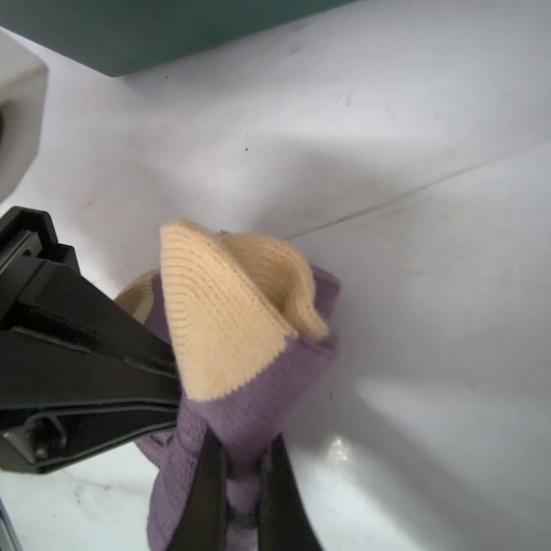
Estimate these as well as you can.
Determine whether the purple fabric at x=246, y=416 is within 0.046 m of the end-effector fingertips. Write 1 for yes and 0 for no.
1
